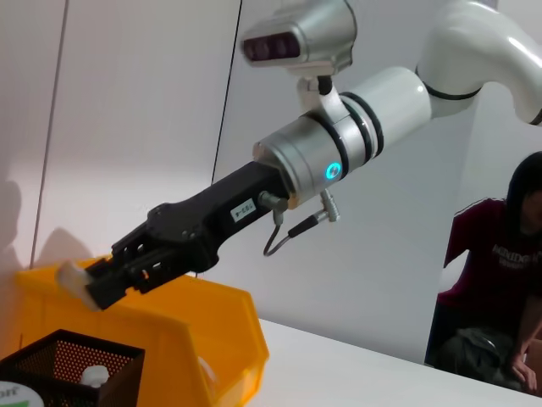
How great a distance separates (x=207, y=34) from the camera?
76.0 cm

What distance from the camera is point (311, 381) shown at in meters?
0.657

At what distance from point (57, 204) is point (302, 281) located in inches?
17.51

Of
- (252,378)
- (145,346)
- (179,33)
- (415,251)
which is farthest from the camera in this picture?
(415,251)

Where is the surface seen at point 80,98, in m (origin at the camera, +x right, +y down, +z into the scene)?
(-0.189, -0.110, 0.532)

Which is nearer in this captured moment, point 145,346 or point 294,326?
point 145,346

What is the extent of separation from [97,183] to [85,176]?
24 mm

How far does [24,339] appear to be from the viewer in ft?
1.597

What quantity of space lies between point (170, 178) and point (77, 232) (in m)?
0.199

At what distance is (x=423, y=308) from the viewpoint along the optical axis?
0.808m

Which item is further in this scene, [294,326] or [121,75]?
[294,326]

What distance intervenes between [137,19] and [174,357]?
38.4cm

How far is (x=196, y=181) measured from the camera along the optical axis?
0.827m

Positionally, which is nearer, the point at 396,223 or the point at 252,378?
the point at 252,378

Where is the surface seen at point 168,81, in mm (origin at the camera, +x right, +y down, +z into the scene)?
(-128, -164, 683)

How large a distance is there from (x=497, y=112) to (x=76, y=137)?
7.051 ft

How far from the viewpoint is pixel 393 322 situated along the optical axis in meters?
0.822

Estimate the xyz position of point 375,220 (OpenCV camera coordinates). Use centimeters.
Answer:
(17.5, 2.4, 82.0)

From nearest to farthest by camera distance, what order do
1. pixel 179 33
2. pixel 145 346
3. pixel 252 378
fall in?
pixel 145 346 < pixel 252 378 < pixel 179 33

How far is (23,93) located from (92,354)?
0.239 metres

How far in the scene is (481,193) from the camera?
91.31 inches

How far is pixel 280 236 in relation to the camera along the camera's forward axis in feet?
2.836

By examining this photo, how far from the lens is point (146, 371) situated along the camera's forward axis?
446mm
